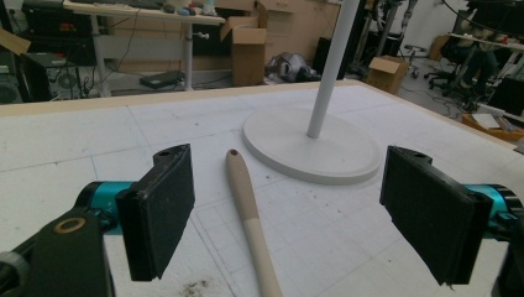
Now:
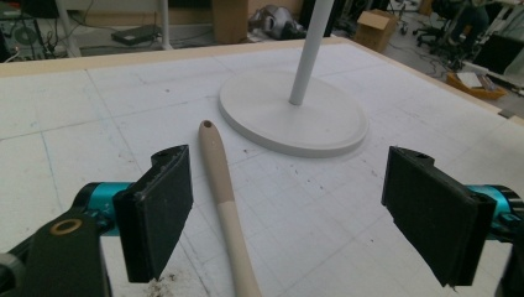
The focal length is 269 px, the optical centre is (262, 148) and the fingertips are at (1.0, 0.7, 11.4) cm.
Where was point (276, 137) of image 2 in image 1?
[295, 165]
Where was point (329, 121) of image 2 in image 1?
[344, 153]
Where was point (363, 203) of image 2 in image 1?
[380, 227]
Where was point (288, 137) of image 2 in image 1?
[306, 166]
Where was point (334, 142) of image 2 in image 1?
[350, 171]
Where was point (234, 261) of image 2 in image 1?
[260, 272]
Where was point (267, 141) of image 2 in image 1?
[287, 168]
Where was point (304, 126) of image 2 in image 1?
[321, 157]
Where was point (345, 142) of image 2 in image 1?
[360, 171]
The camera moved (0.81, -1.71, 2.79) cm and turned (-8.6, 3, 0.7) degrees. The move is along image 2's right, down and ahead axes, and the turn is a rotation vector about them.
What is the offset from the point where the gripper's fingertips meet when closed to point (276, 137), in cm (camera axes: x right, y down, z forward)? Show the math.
In image 1: (295, 165)
Lens distortion: small
With the camera's turn undone = (295, 165) rotated by (8.6, -3, -0.7) degrees = (281, 124)
Shift in y = 124 - 137 = -13 px
Pixels from centre = 124 - 148 = -24 px
Depth = (focal length * move down - pixels from centre * move ahead) / shift = (269 * (-1.71) - (-24) * 2.79) / (-13) = (-459.99 - (-66.96)) / (-13) = -393.03 / (-13) = 30.2 cm
Right of the camera = (x - centre x) * depth / focal length = (276 - 262) * 30.2 / 269 = 1.6 cm
Down from the camera = (y - centre y) * depth / focal length = (137 - 148) * 30.2 / 269 = -1.2 cm
From the fingertips = (right, down, depth) - fingertips = (1.6, -1.2, 30.2) - (1.0, 0.7, 11.4) = (0.6, -1.9, 18.8) cm
Would closing now pinch that exact spot? no
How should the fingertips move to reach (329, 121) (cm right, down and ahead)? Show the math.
In image 1: (344, 153)
Lens distortion: small
With the camera's turn undone = (344, 153) rotated by (8.6, -3, -0.7) degrees = (329, 112)
Shift in y = 112 - 121 = -9 px, too small to triangulate
Depth: about 35.2 cm
Right of the camera = (x - centre x) * depth / focal length = (329 - 262) * 35.2 / 269 = 8.8 cm
Down from the camera = (y - centre y) * depth / focal length = (121 - 148) * 35.2 / 269 = -3.5 cm
From the fingertips = (right, down, depth) - fingertips = (8.8, -3.5, 35.2) - (1.0, 0.7, 11.4) = (7.8, -4.2, 23.8) cm
Would closing now pinch that exact spot? no
